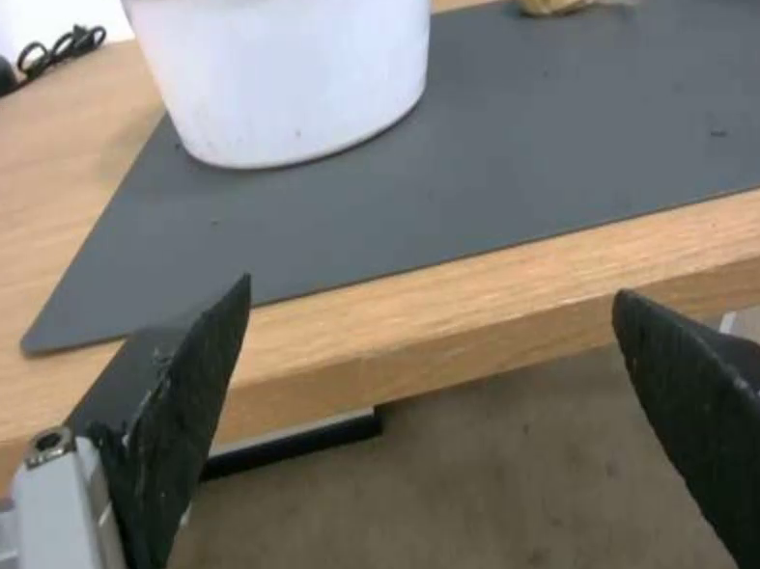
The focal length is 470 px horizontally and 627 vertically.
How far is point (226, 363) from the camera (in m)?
0.113
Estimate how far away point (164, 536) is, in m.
0.087
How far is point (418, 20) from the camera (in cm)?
30.2
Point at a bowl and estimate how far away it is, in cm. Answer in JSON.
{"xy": [283, 63], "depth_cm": 25.7}
